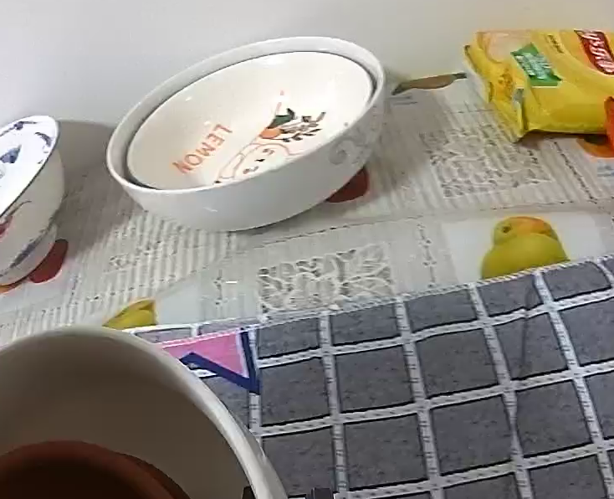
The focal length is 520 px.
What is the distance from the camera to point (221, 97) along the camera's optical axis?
41.6 centimetres

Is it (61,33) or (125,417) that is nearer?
(125,417)

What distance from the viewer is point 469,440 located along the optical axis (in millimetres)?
217

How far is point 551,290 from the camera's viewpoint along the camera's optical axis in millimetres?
259

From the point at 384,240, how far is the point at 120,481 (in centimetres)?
23.0

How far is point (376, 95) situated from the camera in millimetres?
305

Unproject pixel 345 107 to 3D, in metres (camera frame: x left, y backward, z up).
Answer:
(-0.029, -0.376, 0.107)

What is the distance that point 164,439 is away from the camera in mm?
124

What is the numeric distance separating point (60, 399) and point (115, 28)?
369mm

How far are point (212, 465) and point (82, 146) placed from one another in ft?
1.397

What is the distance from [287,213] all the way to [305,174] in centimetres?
3.8

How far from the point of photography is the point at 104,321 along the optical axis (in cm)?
32.8

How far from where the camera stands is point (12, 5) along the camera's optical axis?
14.13 inches

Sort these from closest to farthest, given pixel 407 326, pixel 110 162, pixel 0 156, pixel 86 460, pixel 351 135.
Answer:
pixel 86 460
pixel 407 326
pixel 351 135
pixel 110 162
pixel 0 156

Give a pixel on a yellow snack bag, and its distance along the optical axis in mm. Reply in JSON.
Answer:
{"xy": [561, 78], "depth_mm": 325}

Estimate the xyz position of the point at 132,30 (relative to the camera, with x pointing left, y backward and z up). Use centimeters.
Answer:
(14.3, -40.0, 19.6)

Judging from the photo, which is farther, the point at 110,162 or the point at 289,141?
the point at 289,141

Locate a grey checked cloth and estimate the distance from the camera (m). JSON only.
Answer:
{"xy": [570, 455], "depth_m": 0.201}

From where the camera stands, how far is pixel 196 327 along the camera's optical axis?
0.295m
